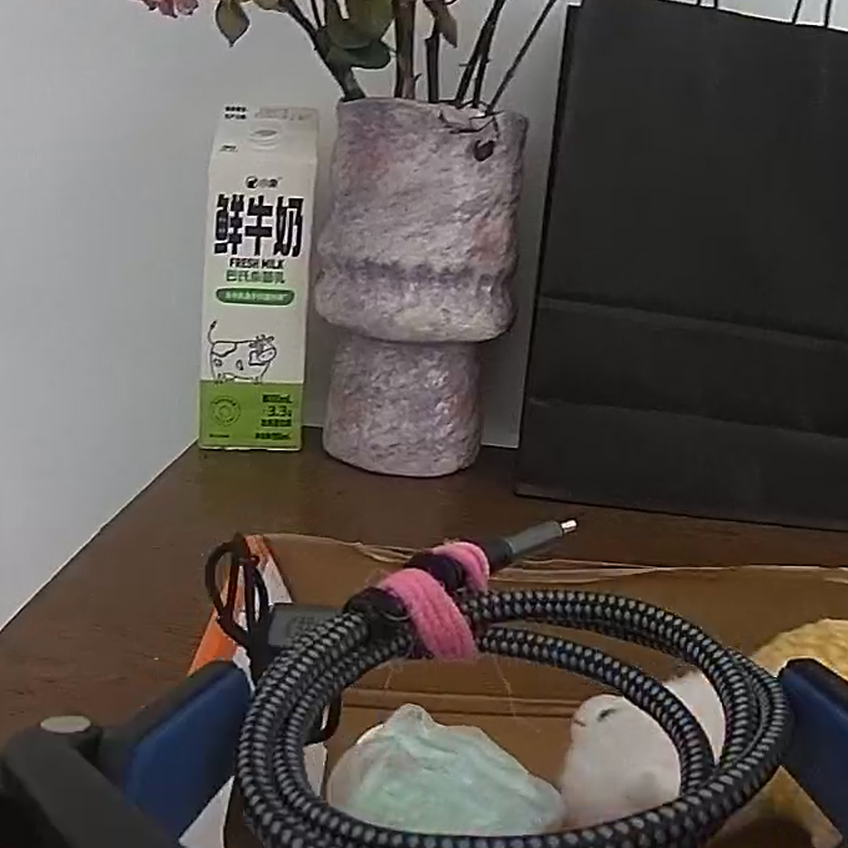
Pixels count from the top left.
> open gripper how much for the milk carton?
7.0 centimeters
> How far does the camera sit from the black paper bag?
55.5 centimeters
